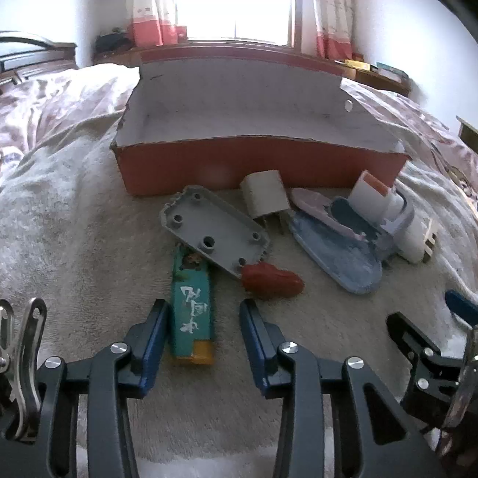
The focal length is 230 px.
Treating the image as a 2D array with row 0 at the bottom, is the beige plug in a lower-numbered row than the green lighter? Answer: no
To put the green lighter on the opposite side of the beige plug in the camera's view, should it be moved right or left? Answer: right
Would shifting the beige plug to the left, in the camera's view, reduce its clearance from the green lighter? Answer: yes
